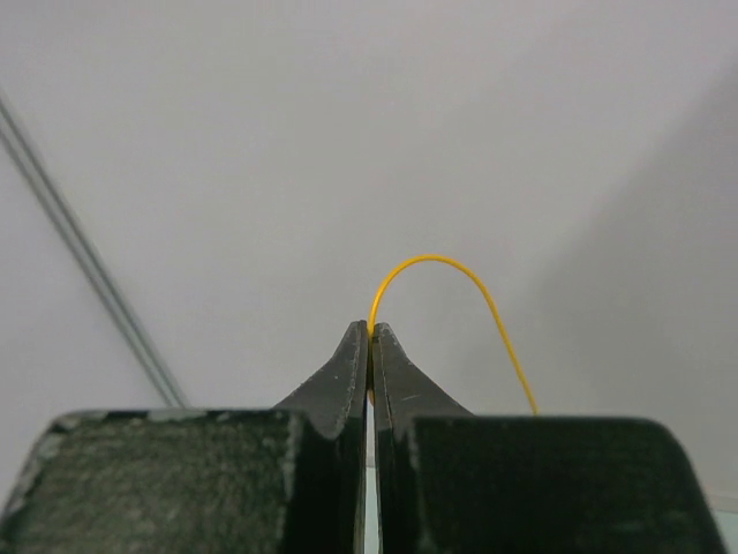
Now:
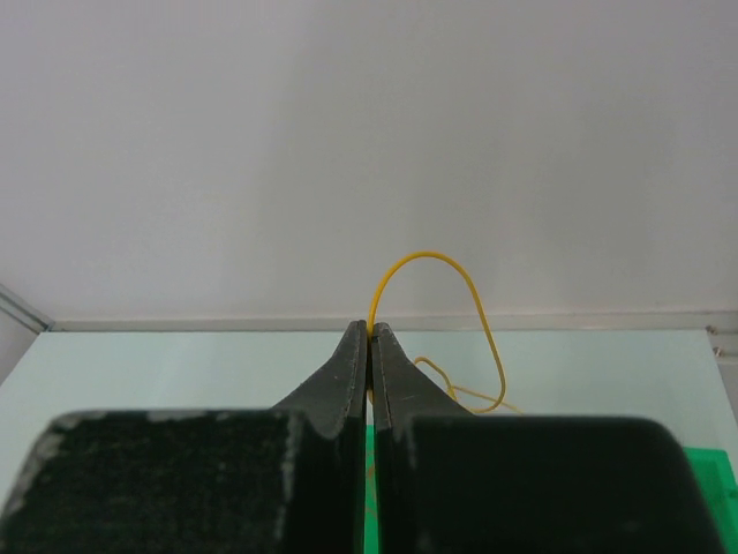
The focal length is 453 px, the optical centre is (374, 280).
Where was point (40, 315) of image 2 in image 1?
hidden
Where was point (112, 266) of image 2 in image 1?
hidden
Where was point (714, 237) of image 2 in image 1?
out of view
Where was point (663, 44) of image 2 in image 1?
out of view
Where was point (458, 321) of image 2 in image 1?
hidden
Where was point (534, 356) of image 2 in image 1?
hidden
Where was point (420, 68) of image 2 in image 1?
[609, 305]
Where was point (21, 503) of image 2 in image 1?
on the gripper
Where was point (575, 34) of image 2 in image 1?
[722, 301]
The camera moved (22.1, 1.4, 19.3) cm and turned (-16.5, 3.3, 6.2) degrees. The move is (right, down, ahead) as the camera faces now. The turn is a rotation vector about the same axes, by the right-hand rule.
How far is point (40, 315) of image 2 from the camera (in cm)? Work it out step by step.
Same point in image 1: hidden, so can't triangulate
Depth by eye ≈ 88.8 cm
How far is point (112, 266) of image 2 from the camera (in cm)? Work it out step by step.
Same point in image 1: hidden, so can't triangulate
Depth by eye ≈ 69.9 cm
